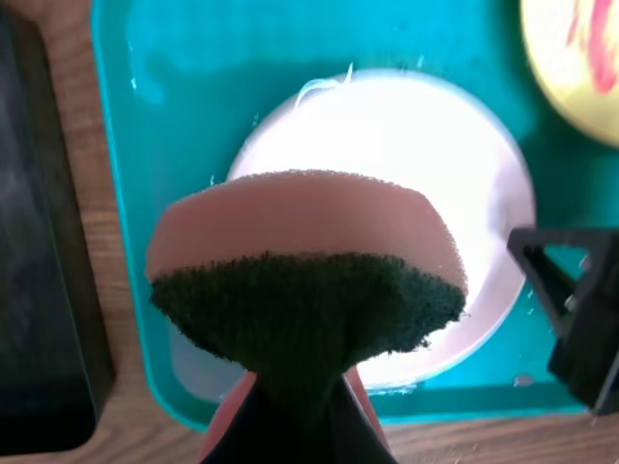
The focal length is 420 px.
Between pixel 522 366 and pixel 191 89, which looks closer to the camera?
pixel 191 89

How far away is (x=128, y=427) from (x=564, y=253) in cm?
32.0

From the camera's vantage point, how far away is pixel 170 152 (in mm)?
256

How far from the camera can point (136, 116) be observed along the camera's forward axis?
0.820ft

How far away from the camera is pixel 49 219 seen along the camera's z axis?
0.779ft

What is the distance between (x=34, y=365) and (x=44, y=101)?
0.177 metres

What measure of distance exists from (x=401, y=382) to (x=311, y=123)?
0.183 metres

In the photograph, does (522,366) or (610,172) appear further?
(522,366)

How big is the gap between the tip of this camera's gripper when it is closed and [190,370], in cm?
21.7

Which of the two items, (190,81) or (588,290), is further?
(190,81)

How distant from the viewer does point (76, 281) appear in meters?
0.253

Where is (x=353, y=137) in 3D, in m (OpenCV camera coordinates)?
(0.027, -0.057, 0.255)

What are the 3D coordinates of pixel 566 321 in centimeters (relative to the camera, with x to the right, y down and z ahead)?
(12.5, 4.4, 20.6)

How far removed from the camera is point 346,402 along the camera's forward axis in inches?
2.84

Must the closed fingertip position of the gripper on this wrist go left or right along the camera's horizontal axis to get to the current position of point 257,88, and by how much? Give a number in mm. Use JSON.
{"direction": "left", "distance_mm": 28}

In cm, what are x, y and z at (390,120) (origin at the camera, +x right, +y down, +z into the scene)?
(4.8, -6.7, 25.2)

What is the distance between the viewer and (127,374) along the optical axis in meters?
0.288

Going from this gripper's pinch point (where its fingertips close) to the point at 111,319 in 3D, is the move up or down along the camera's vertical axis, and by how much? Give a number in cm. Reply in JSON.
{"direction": "down", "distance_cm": 2.5}

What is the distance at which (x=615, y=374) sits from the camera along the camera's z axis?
0.162m

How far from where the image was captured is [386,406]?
0.951 ft

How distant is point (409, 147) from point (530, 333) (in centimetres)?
15.3

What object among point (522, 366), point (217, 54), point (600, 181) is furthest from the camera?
point (522, 366)

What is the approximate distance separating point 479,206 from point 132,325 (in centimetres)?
24.0

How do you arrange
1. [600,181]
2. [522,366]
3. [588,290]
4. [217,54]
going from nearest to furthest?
[588,290], [217,54], [600,181], [522,366]

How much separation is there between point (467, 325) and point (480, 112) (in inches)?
5.36

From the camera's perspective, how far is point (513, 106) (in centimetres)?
25.5

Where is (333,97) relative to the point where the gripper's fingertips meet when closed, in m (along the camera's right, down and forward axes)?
(0.017, -0.114, 0.153)
